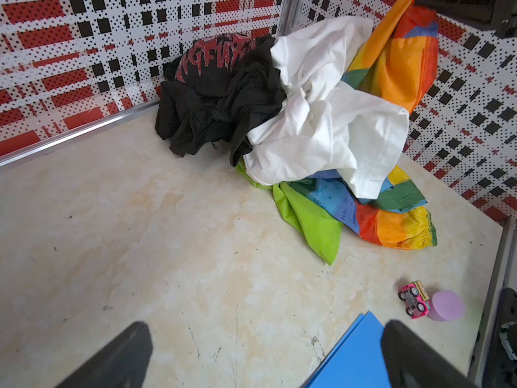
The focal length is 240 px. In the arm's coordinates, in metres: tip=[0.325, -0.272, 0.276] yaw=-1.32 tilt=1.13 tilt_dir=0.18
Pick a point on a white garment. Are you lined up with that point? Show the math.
White garment: pixel (336, 128)
Going straight down, the gripper lands at: (228, 378)
Error right in the picture ≈ 0.113 m
Error up in the picture ≈ 0.248 m
Picture right, in the arm's axes = (cos(yaw), sin(yaw)) = (cos(-1.32), sin(-1.32)) = (0.248, -0.969)
Picture up, in the arm's axes = (-sin(yaw), cos(yaw)) = (0.969, 0.248)
Move = error right × picture right + error up × picture up = 0.113 × (0.248, -0.969) + 0.248 × (0.969, 0.248) = (0.268, -0.048) m
Target = tip + move = (0.325, -0.272) + (0.268, -0.048) = (0.593, -0.320) m
Length of the move = √(0.268² + (-0.048)²) = 0.272 m
Lined up (within 0.02 m)? 0.272 ≥ 0.02, so no
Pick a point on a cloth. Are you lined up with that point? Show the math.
Cloth: pixel (392, 69)
Going straight down, the gripper lands at: (228, 378)
Error right in the picture ≈ 0.172 m
Error up in the picture ≈ 0.294 m
Picture right, in the arm's axes = (cos(yaw), sin(yaw)) = (cos(-1.32), sin(-1.32)) = (0.248, -0.969)
Picture up, in the arm's axes = (-sin(yaw), cos(yaw)) = (0.969, 0.248)
Move = error right × picture right + error up × picture up = 0.172 × (0.248, -0.969) + 0.294 × (0.969, 0.248) = (0.328, -0.094) m
Target = tip + move = (0.325, -0.272) + (0.328, -0.094) = (0.653, -0.366) m
Length of the move = √(0.328² + (-0.094)²) = 0.341 m
Lined up (within 0.02 m)? 0.341 ≥ 0.02, so no
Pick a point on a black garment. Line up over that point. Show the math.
Black garment: pixel (221, 93)
Going straight down, the gripper lands at: (228, 378)
Error right in the picture ≈ -0.051 m
Error up in the picture ≈ 0.374 m
Picture right, in the arm's axes = (cos(yaw), sin(yaw)) = (cos(-1.32), sin(-1.32)) = (0.248, -0.969)
Picture up, in the arm's axes = (-sin(yaw), cos(yaw)) = (0.969, 0.248)
Move = error right × picture right + error up × picture up = -0.051 × (0.248, -0.969) + 0.374 × (0.969, 0.248) = (0.350, 0.142) m
Target = tip + move = (0.325, -0.272) + (0.350, 0.142) = (0.675, -0.130) m
Length of the move = √(0.350² + 0.142²) = 0.378 m
Lined up before the move (within 0.02 m)? 0.378 ≥ 0.02, so no
